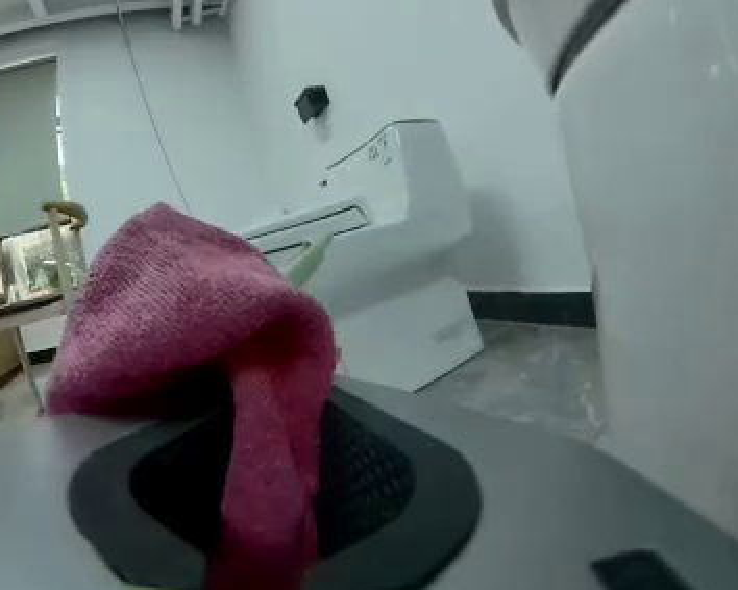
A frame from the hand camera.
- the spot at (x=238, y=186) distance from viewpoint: 206.8 cm
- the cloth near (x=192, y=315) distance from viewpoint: 7.6 cm
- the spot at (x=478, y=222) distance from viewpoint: 93.7 cm
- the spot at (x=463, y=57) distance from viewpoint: 72.2 cm
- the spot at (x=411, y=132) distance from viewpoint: 66.8 cm
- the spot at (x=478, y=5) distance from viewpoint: 60.8 cm
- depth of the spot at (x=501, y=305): 97.4 cm
